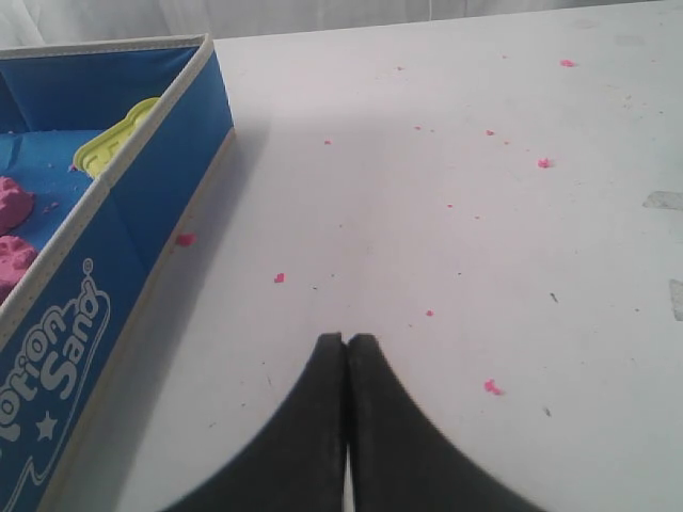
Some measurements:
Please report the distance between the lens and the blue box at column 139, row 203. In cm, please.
29.0cm
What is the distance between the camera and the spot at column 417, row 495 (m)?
0.061m
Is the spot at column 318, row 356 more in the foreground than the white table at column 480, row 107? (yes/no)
yes
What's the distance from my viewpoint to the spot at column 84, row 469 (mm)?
225mm
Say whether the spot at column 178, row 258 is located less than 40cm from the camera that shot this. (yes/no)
yes
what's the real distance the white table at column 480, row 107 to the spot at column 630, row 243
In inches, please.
7.4in
